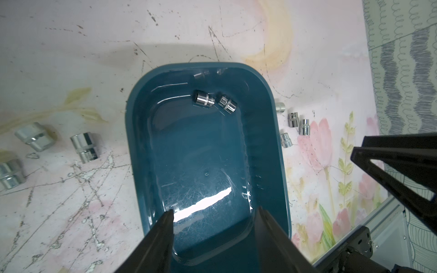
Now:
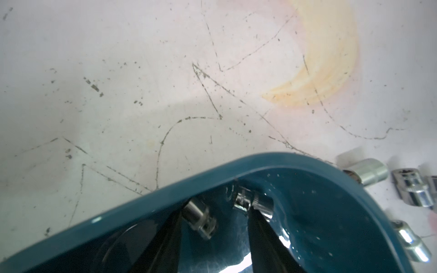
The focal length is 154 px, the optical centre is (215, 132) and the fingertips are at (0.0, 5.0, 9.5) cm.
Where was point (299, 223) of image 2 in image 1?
[245, 117]
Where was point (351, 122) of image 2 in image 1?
[277, 85]
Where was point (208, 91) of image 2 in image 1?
[214, 45]
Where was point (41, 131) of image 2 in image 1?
[120, 33]
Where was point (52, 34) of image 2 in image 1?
out of view
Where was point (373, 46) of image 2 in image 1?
[297, 52]
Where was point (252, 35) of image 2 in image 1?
[242, 22]
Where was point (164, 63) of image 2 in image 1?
[193, 19]
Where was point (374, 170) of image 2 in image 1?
[280, 106]
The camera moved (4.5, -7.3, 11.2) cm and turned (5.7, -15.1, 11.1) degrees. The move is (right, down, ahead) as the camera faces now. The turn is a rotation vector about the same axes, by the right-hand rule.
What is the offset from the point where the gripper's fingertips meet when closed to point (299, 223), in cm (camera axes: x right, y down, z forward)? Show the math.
Match in image 1: (245, 117)
Lens distortion: small
Without the rotation = (245, 117) rotated by (-5.7, 15.1, -11.1) degrees = (288, 122)
Parallax in y = 122 - 223 = -101 px
Pixels from centre = 122 - 132 = -10 px
Depth = (focal length * move down - pixels from centre * move ahead) / parallax = (154 * (-7.3) - (-10) * 11.2) / (-101) = (-1124.2 - (-112)) / (-101) = -1012.2 / (-101) = 10.0 cm
Right of the camera ≈ 5.5 cm
Down from the camera ≈ 5.5 cm
Offset = (right, down, depth) - fingertips = (5.5, 5.5, 10.0) - (0.0, 5.0, 9.5) = (5.5, 0.5, 0.5) cm
Between the fingers? no
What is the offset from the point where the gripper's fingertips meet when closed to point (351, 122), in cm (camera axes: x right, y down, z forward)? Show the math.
Match in image 1: (277, 85)
Lens distortion: small, but non-square pixels can throw off triangulation
Estimated depth ≈ 14.0 cm
Right of the camera = (x - centre x) * depth / focal length = (351 - 215) * 14.0 / 154 = 12.4 cm
Down from the camera = (y - centre y) * depth / focal length = (122 - 132) * 14.0 / 154 = -0.9 cm
Offset = (right, down, depth) - fingertips = (12.4, -0.9, 14.0) - (0.0, 5.0, 9.5) = (12.4, -5.9, 4.5) cm
Between the fingers? no
